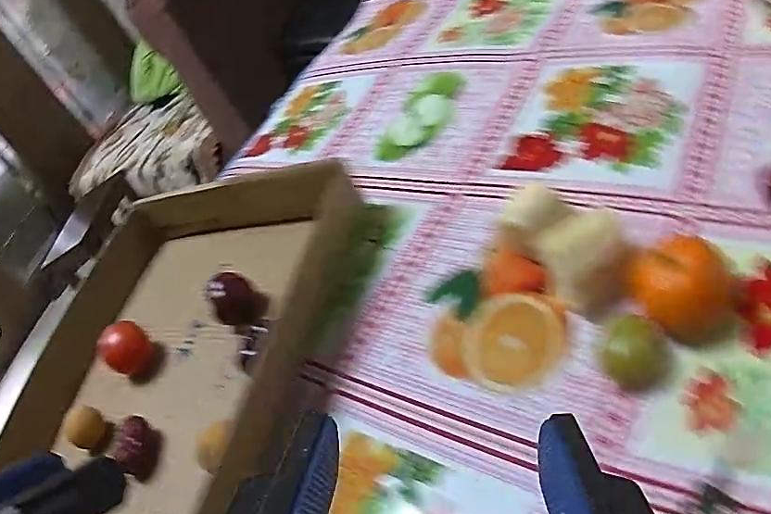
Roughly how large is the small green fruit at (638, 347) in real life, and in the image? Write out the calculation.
Actual size ~ 2.5 cm
Endpoints: (608, 379), (658, 328)
Apparent size = sqrt((658 - 608)**2 + (379 - 328)**2) = 71 px
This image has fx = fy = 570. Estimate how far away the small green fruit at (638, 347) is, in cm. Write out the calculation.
Depth = focal length * actual size / apparent size = 570 * 2.5 / 71 = 20.1 cm
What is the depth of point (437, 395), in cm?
22.8
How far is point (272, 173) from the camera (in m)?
0.327
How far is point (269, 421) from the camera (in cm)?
23.5
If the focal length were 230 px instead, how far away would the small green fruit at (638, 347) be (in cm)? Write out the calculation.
Depth = focal length * actual size / apparent size = 230 * 2.5 / 71 = 8.1 cm
